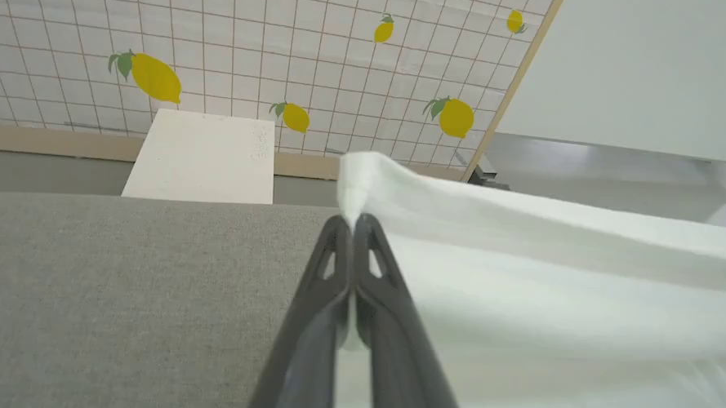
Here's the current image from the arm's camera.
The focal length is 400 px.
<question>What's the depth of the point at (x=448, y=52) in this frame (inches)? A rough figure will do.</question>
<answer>30 in</answer>
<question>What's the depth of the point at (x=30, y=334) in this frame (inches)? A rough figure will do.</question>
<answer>8 in</answer>
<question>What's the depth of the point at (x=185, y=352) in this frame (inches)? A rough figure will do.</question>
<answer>9 in</answer>
